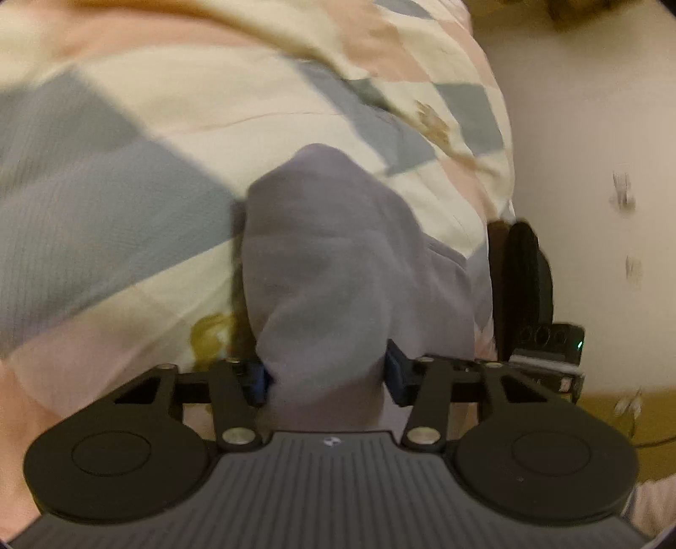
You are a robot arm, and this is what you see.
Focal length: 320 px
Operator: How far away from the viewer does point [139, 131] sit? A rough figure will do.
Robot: 10 cm.
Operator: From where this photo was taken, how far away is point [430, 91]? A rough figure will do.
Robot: About 34 cm.
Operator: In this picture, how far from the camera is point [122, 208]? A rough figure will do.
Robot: Around 10 cm.
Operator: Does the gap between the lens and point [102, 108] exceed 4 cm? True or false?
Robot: true
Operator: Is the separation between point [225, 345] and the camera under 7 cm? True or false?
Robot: false
